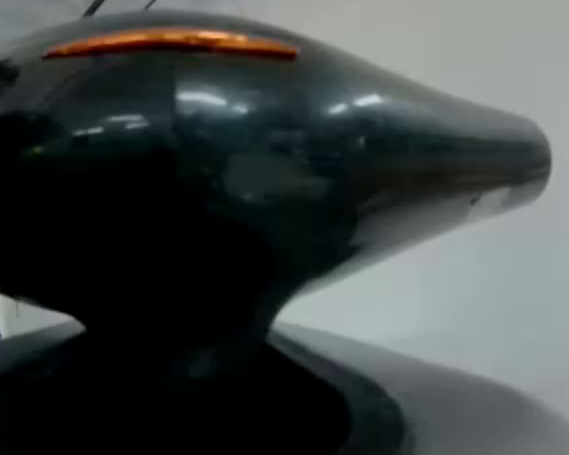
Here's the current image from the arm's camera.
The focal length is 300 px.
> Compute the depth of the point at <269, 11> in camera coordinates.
Seen from the camera, the point at <269, 11> lies at a depth of 1.225 m.
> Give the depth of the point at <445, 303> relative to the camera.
Measured from the camera, the point at <445, 303> is 1.037 m away.
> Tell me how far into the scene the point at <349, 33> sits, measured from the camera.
The depth of the point at <349, 33> is 1.093 m.
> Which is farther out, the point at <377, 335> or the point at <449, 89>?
Of the pair the point at <377, 335> and the point at <449, 89>, the one farther out is the point at <377, 335>.
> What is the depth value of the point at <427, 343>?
The distance from the camera to the point at <427, 343> is 1.061 m.
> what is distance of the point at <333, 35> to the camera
The point at <333, 35> sits 1.119 m from the camera.
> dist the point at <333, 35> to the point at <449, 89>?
The 3D distance between the point at <333, 35> and the point at <449, 89> comes to 0.499 m.
